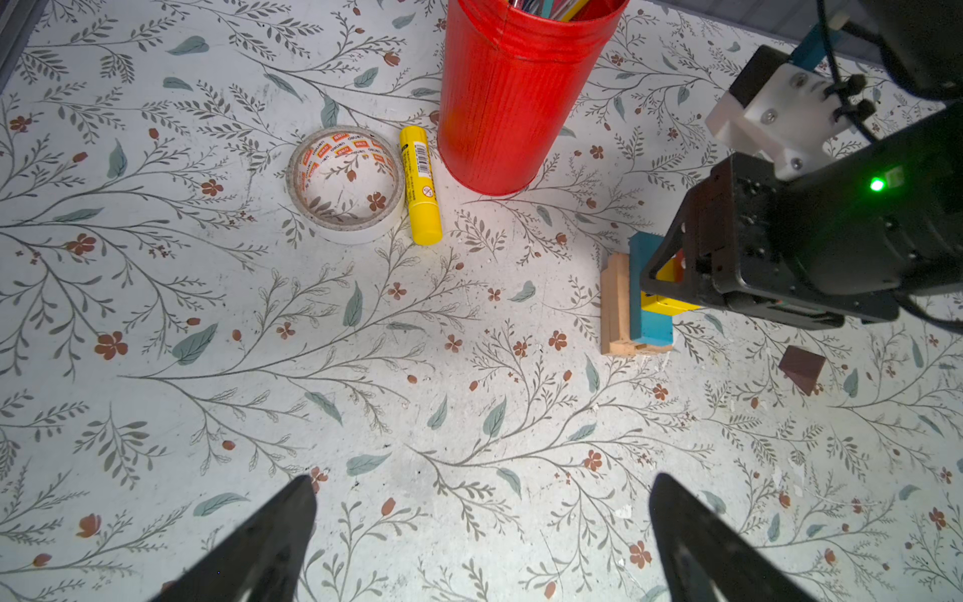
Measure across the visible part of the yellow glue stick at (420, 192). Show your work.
Actual size ~ 10.1 cm
Edges: (410, 126), (429, 245)
Size in pixels = sqrt((429 - 410)**2 + (245 - 126)**2) = 121 px
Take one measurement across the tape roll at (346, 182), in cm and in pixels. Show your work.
Actual size ~ 9.4 cm
Edges: (344, 127), (344, 244)
Size in pixels = 244 - 127 = 117 px
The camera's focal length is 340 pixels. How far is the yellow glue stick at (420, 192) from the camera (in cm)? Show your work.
Depth = focal length * actual size / size in pixels = 340 * 10.1 / 121 = 28.4 cm
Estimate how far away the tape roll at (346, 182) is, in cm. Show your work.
Depth = focal length * actual size / size in pixels = 340 * 9.4 / 117 = 27.3 cm
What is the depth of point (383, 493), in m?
0.245
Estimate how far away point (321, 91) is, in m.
0.317
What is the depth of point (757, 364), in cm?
33.8
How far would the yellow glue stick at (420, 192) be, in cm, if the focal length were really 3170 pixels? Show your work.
Depth = focal length * actual size / size in pixels = 3170 * 10.1 / 121 = 264.6 cm
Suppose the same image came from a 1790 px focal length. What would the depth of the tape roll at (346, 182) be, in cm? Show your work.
Depth = focal length * actual size / size in pixels = 1790 * 9.4 / 117 = 143.8 cm
